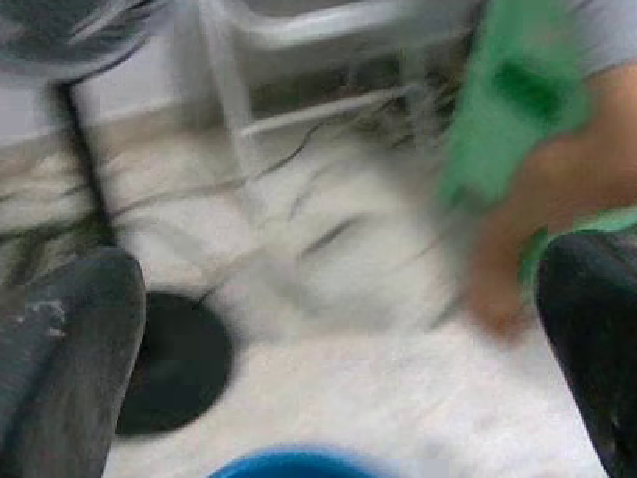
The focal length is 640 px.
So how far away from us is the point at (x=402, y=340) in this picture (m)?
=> 1.019 metres
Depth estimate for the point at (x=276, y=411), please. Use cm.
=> 92.9 centimetres
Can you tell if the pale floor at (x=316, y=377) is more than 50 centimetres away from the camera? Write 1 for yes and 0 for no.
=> 1
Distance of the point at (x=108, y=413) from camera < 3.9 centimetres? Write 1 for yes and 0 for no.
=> 0
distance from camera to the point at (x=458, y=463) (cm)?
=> 87.4 centimetres
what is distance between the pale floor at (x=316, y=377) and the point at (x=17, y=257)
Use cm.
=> 49.2 centimetres
